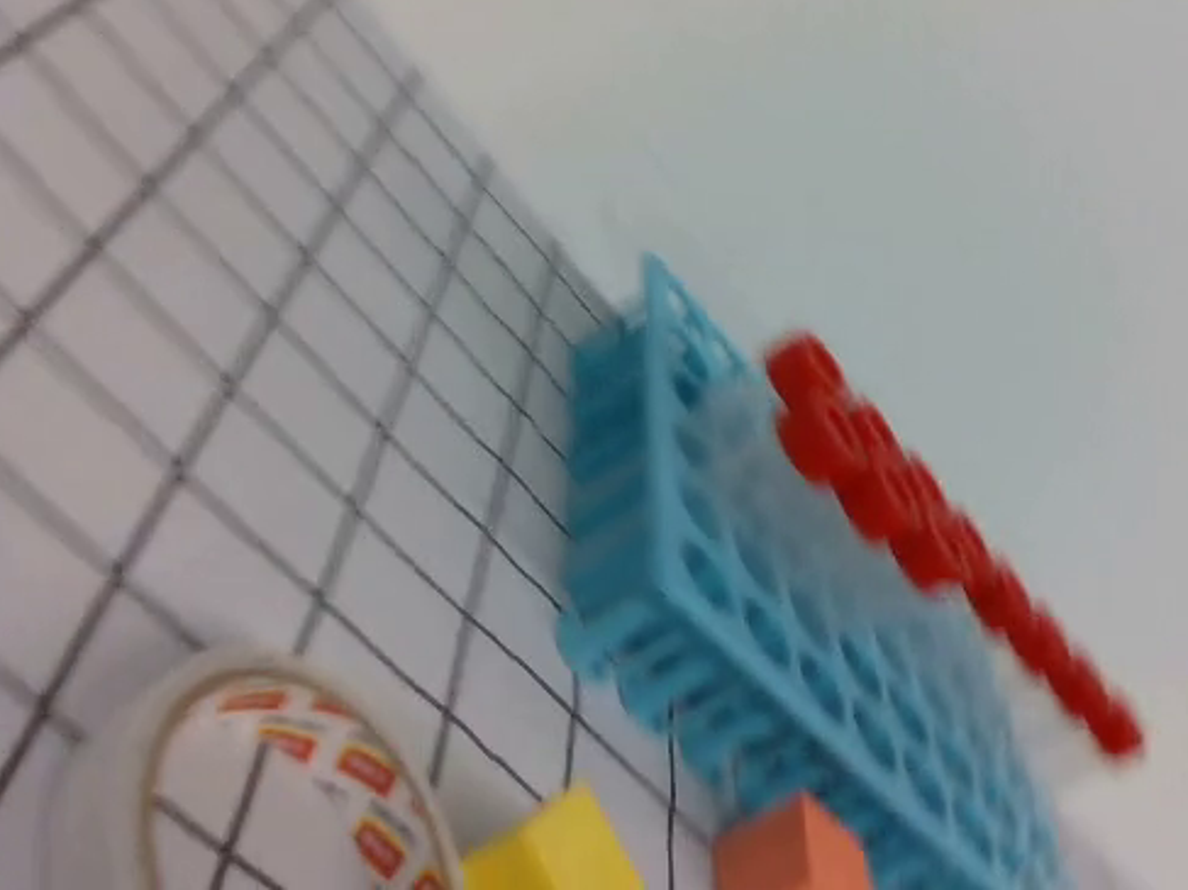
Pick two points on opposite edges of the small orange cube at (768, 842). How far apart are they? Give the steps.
Actual size ≈ 4.5 cm
Edges: (715, 842), (859, 842)
Size in pixels = 859 - 715 = 144 px
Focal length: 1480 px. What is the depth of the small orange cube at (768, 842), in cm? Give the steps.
Distance = focal length * actual size / size in pixels = 1480 * 4.5 / 144 = 46.2 cm
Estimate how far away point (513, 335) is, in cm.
55.5
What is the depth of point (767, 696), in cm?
45.3
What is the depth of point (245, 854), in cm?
29.8
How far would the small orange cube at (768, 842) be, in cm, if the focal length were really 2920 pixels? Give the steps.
Distance = focal length * actual size / size in pixels = 2920 * 4.5 / 144 = 91.2 cm
